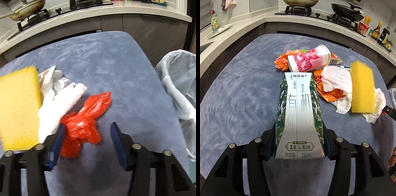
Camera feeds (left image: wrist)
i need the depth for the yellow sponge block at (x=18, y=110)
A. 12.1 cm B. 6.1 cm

A

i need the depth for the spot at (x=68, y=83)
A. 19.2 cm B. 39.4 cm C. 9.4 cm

A

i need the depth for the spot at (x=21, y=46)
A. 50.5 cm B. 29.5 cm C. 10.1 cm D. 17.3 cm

A

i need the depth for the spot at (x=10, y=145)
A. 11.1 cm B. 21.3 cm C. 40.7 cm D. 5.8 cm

A

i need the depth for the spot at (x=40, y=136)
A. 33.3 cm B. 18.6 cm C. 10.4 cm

C

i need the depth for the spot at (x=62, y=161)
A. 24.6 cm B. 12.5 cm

B

